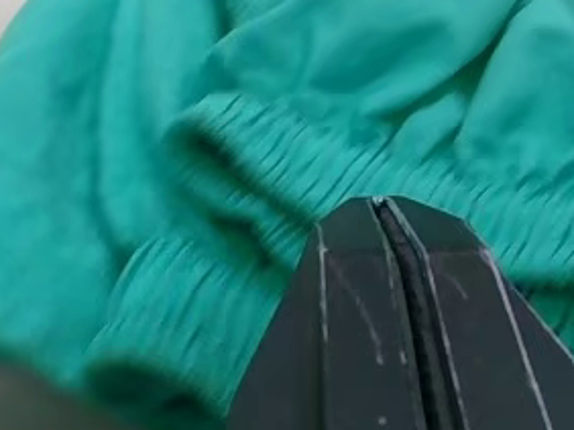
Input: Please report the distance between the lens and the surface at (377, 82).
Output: Somewhere near 150 millimeters.
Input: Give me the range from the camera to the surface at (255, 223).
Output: About 128 millimeters.
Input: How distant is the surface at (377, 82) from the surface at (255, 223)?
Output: It's about 41 millimeters.
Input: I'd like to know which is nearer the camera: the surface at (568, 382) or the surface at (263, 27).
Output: It looks like the surface at (568, 382) is nearer.
